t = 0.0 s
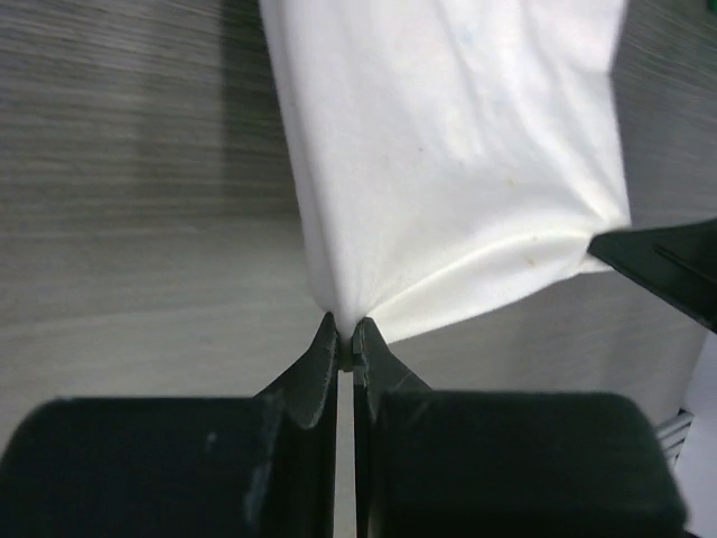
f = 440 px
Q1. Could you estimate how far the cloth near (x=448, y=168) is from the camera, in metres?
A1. 0.233

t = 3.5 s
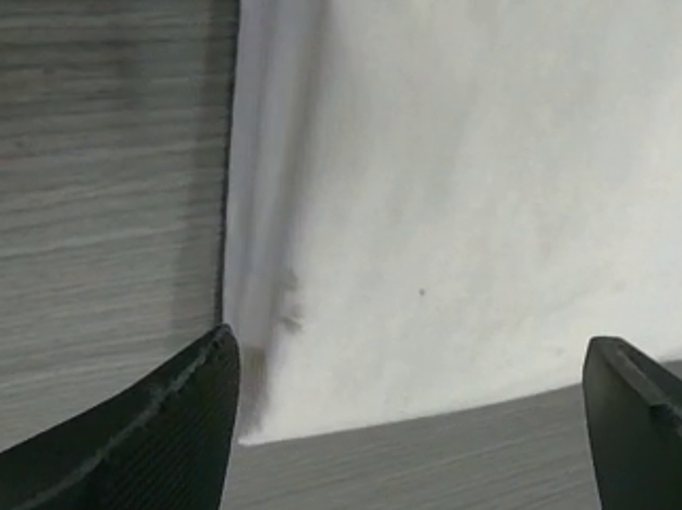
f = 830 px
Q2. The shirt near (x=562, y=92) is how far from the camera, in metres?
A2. 0.189

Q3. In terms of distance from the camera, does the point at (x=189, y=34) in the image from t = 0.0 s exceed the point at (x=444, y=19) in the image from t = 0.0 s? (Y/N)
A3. N

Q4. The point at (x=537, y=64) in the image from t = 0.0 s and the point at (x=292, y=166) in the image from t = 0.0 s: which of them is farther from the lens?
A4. point at (x=537, y=64) in the image from t = 0.0 s

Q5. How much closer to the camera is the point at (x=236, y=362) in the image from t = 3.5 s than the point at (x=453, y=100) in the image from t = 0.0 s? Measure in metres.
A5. 0.074

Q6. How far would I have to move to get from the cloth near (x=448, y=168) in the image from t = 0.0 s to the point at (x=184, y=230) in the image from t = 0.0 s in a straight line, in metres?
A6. 0.136

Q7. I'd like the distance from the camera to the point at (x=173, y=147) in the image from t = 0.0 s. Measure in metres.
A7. 0.173

